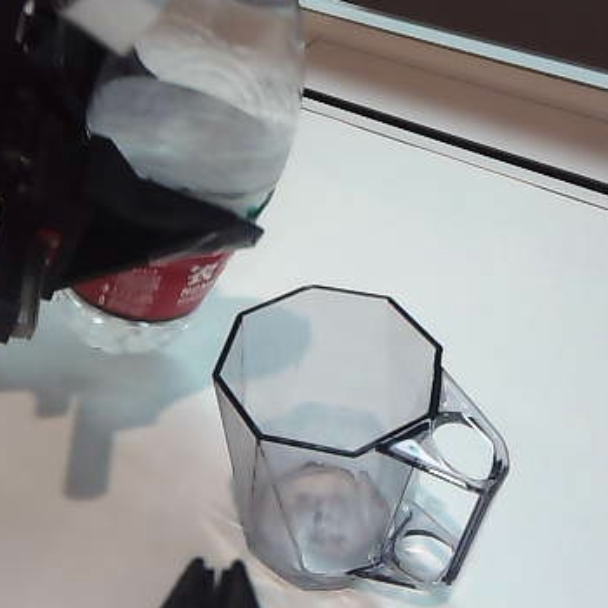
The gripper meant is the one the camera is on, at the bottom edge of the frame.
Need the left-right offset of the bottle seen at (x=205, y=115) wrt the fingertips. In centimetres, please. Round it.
About 2 cm left, I think.

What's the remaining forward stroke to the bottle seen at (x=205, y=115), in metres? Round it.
Roughly 0.18 m.

